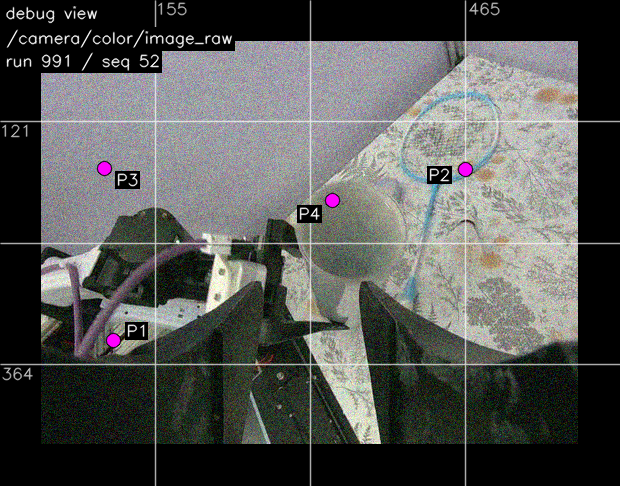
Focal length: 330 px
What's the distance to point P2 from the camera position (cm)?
about 63.8 cm

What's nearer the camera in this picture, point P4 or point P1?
point P4

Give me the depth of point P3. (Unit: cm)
about 63.1 cm

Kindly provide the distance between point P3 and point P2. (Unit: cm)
about 70.4 cm

